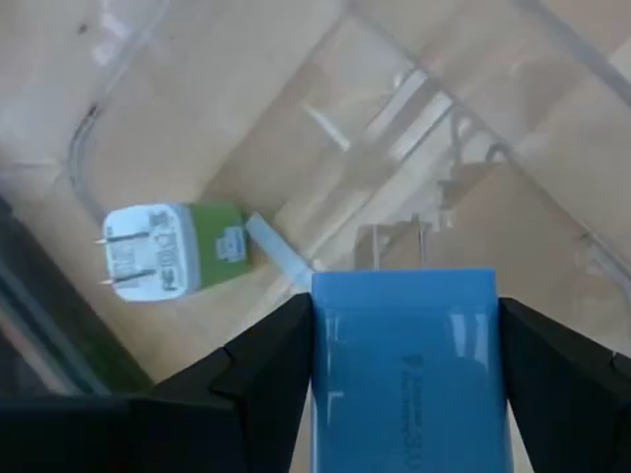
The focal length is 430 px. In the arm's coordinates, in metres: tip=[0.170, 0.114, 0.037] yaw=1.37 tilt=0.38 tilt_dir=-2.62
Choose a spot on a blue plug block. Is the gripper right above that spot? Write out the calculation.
Blue plug block: pixel (406, 361)
Where the gripper would land: (402, 315)
Gap right in the picture ≈ 0.004 m
Gap up in the picture ≈ -0.006 m
Picture right, in the arm's axes = (cos(yaw), sin(yaw)) = (cos(1.37), sin(1.37)) = (0.199, 0.980)
Picture up, in the arm's axes = (-sin(yaw), cos(yaw)) = (-0.980, 0.199)
Move = gap right × picture right + gap up × picture up = 0.004 × (0.199, 0.980) + (-0.006) × (-0.980, 0.199) = (0.007, 0.003) m
New position = tip + move = (0.170, 0.114) + (0.007, 0.003) = (0.177, 0.117) m
Length of the move = √(0.007² + 0.003²) = 0.008 m
Lined up (within 0.02 m)? 0.008 < 0.02, so yes
